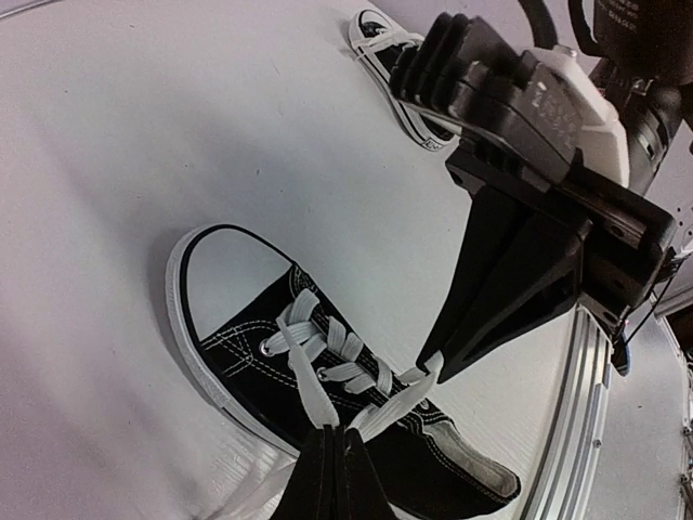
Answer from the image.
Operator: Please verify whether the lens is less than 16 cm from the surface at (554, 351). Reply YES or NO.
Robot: NO
